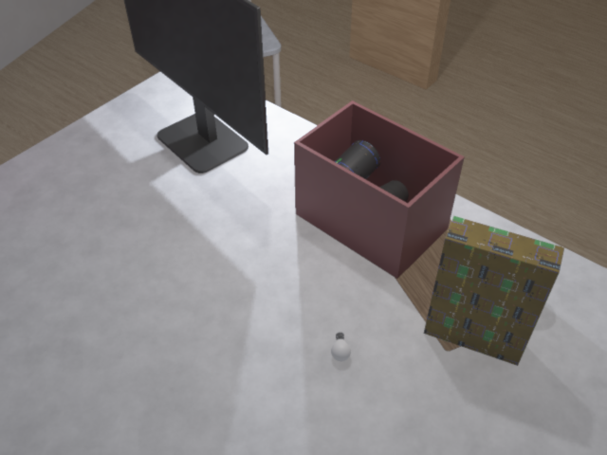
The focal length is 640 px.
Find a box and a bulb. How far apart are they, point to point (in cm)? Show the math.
Box: pixel (490, 289), depth ≈ 113.7 cm
Bulb: pixel (340, 348), depth ≈ 124.1 cm
Difference across the image ≈ 28.6 cm
Depth difference = 124.1 - 113.7 = 10.4 cm
Distance = sqrt(difference across the image^2 + depth difference^2) = sqrt(28.6^2 + 10.4^2) = 30.4 cm
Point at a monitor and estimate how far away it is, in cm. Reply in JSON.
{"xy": [209, 71], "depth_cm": 149.0}
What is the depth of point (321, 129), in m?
1.43
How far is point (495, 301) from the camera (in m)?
1.15
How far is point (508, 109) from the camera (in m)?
3.22
